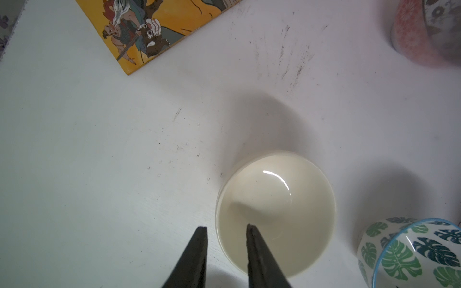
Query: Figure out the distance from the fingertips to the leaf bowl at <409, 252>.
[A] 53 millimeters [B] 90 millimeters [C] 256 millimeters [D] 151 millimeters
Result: [C] 256 millimeters
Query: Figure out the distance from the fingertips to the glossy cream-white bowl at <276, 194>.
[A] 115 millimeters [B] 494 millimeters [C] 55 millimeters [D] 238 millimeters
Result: [A] 115 millimeters
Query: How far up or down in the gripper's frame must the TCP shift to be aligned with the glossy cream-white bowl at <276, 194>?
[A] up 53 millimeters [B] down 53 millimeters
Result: [B] down 53 millimeters
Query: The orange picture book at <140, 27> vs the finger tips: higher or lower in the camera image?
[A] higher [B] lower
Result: [A] higher
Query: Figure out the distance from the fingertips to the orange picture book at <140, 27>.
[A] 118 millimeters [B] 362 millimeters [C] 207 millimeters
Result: [C] 207 millimeters
